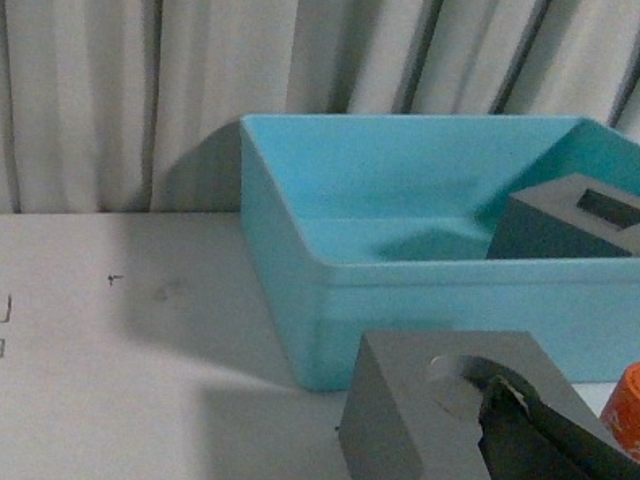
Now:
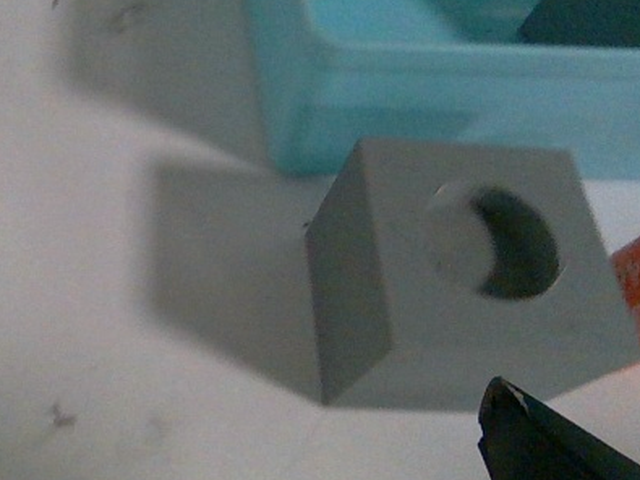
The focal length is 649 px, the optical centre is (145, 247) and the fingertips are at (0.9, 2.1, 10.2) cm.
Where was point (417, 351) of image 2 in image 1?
[446, 468]
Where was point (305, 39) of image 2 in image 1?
[309, 268]
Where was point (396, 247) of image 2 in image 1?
[409, 399]
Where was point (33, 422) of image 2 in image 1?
out of view
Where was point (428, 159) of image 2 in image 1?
[420, 340]
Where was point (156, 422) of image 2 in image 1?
out of view
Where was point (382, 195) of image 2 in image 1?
[390, 366]
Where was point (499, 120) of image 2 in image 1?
[472, 323]
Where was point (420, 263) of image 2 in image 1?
[433, 408]
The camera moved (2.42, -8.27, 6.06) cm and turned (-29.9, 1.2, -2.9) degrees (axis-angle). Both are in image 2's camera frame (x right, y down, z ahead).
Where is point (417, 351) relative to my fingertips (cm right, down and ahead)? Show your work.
Match in image 1: (446, 468)
Lens distortion: small
Without the rotation = (446, 468) rotated by (29.9, -1.2, 2.9) degrees = (415, 133)
Parallax in y = 133 - 351 = -218 px
Pixels from centre = 133 - 247 = -114 px
Depth = (focal length × move down - pixels from centre × move ahead) / parallax = (649 × (-8.27) - (-114) × 6.06) / (-218) = (-5367.23 - (-690.84)) / (-218) = -4676.39 / (-218) = 21.5 cm
Right of the camera = (x - centre x) × depth / focal length = (417 - 145) × 21.5 / 649 = 9.0 cm
Down from the camera = (y - centre y) × depth / focal length = (351 - 247) × 21.5 / 649 = 3.4 cm
From the fingertips = (right, down, depth) - fingertips = (9.0, 3.4, 21.5) - (0.9, 2.1, 10.2) = (8.1, 1.3, 11.3) cm
Between the fingers? no
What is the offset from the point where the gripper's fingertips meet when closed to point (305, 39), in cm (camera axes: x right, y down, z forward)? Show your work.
Match in image 1: (309, 268)
Lens distortion: small
Without the rotation = (309, 268) rotated by (29.9, -1.2, 2.9) degrees = (322, -88)
Parallax in y = -88 - 39 = -127 px
Pixels from centre = -88 - 247 = -335 px
Depth = (focal length × move down - pixels from centre × move ahead) / parallax = (649 × (-8.27) - (-335) × 6.06) / (-127) = (-5367.23 - (-2030.1)) / (-127) = -3337.13 / (-127) = 26.3 cm
Right of the camera = (x - centre x) × depth / focal length = (305 - 145) × 26.3 / 649 = 6.5 cm
Down from the camera = (y - centre y) × depth / focal length = (39 - 247) × 26.3 / 649 = -8.4 cm
From the fingertips = (right, down, depth) - fingertips = (6.5, -8.4, 26.3) - (0.9, 2.1, 10.2) = (5.6, -10.5, 16.1) cm
Between the fingers? no
